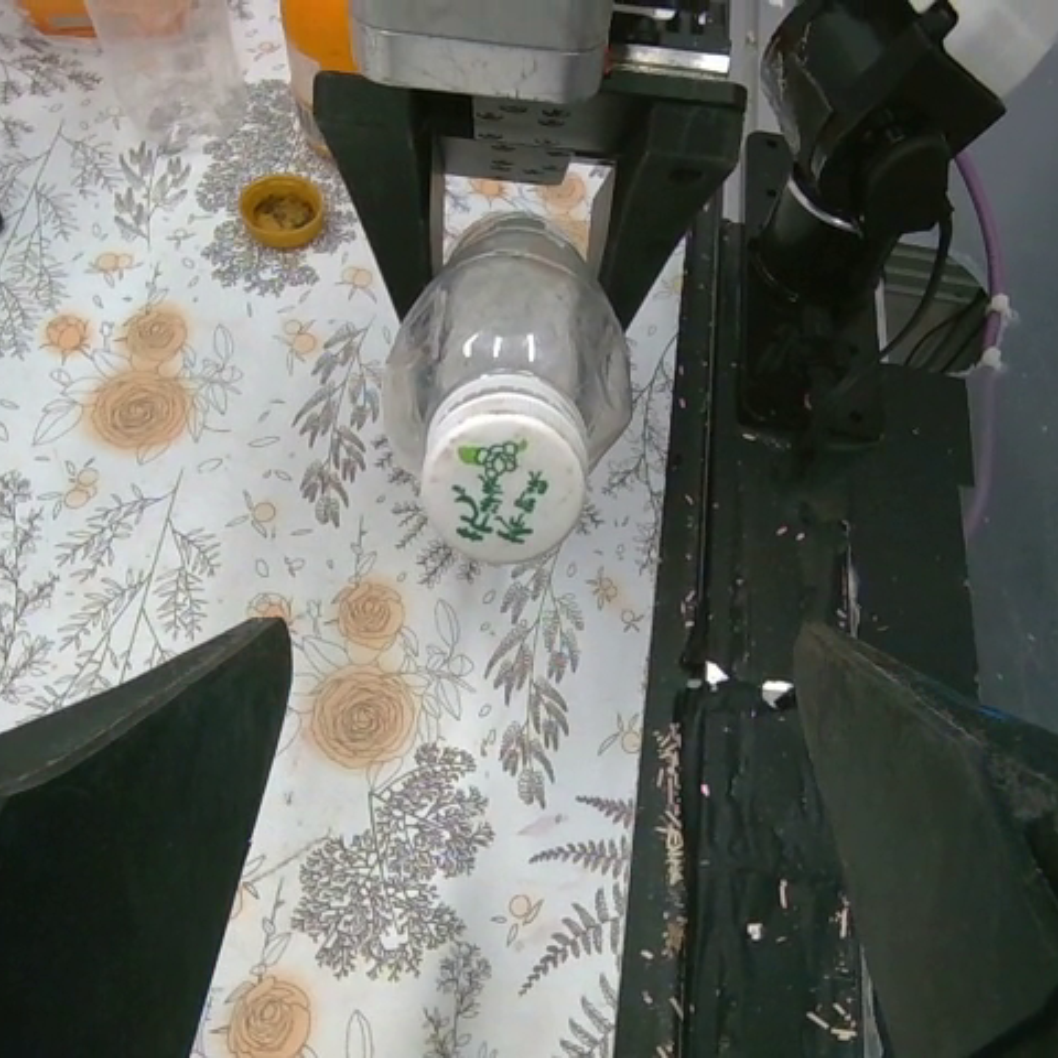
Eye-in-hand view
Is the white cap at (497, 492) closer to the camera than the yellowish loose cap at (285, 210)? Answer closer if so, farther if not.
closer
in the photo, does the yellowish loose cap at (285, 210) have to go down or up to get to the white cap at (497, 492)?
down
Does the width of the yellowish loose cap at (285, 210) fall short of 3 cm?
nope
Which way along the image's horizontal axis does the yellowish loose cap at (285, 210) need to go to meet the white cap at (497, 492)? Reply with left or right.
right
